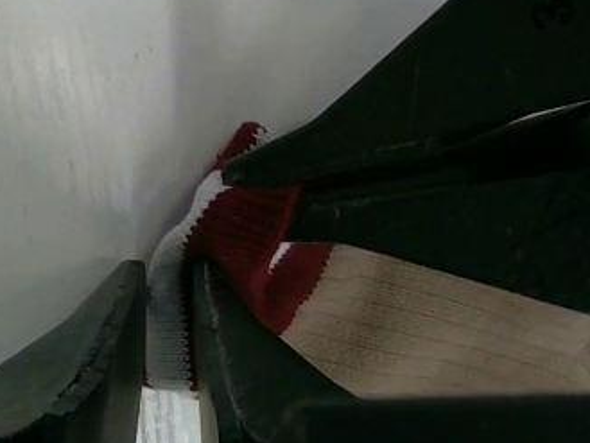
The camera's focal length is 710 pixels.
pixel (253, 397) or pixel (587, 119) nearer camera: pixel (253, 397)
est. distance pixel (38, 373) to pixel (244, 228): 2.5 inches
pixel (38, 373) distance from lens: 3.3 inches
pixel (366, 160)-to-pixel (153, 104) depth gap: 1.3 inches
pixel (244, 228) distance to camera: 5.6 inches
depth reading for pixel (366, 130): 4.5 inches
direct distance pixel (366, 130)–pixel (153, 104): 2.2 inches
